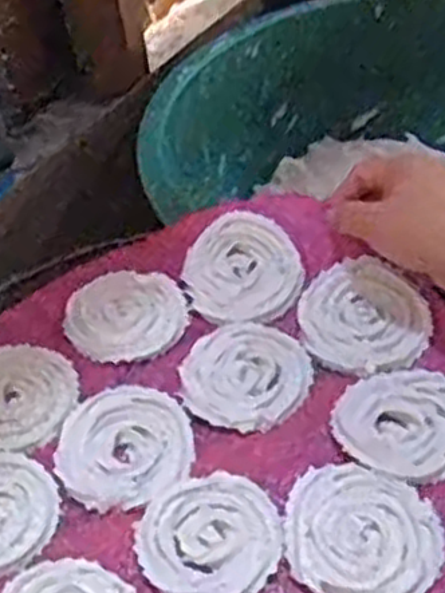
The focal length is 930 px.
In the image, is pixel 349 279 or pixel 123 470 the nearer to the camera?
pixel 123 470

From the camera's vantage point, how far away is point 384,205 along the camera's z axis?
563 millimetres

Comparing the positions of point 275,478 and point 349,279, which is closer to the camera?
point 275,478

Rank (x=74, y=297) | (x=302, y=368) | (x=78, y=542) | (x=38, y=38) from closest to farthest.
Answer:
(x=78, y=542) < (x=302, y=368) < (x=74, y=297) < (x=38, y=38)

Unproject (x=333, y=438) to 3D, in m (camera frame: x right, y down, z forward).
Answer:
(0.061, 0.079, 0.515)

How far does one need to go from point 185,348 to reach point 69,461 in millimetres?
107

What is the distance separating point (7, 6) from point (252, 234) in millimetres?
434

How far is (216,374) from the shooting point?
1.827 ft

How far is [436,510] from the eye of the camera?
1.555 feet

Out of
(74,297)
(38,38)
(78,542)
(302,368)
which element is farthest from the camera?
(38,38)

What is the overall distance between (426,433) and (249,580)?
0.423 ft

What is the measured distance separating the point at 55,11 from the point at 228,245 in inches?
16.73

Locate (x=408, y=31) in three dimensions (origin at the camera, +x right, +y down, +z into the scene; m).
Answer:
(0.181, -0.259, 0.930)

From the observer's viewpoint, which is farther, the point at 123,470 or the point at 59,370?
the point at 59,370

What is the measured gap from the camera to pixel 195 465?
51.5 centimetres

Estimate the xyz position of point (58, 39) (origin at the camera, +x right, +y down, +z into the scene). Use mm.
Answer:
(-165, -258, 935)

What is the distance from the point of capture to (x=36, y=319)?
600mm

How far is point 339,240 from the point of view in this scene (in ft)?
1.94

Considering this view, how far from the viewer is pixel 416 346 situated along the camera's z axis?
555 mm

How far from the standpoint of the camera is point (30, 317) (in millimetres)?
601

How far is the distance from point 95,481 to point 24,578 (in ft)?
0.22

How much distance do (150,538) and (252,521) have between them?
54mm

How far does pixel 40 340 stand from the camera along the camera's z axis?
586 mm
